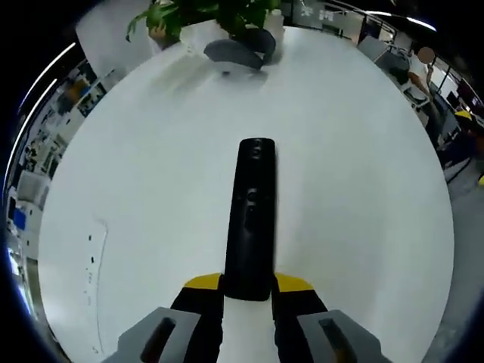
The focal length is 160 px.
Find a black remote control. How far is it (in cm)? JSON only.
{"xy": [249, 260], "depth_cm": 11.1}
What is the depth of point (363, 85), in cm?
23.5
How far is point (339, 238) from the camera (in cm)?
12.9
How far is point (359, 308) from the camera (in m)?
0.099
